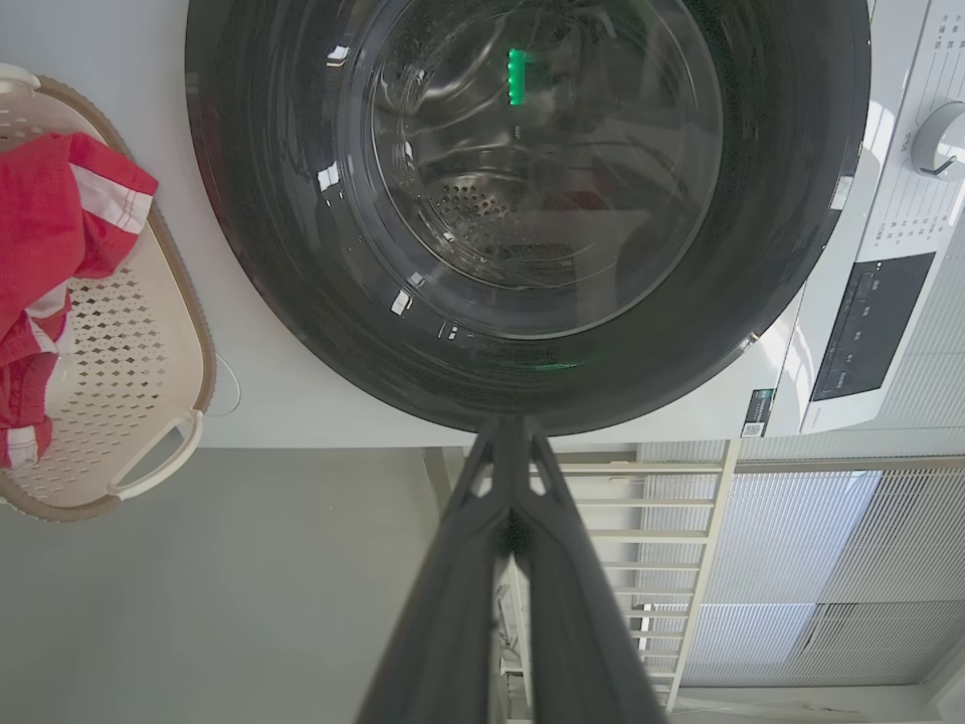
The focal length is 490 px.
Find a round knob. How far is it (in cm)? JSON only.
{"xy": [946, 140], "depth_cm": 36.4}
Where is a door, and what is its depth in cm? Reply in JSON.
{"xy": [268, 251], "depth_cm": 39.9}
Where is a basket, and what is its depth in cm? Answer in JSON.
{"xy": [159, 333], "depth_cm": 47.7}
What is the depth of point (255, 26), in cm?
31.8
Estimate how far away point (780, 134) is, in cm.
33.4
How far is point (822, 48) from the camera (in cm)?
29.2
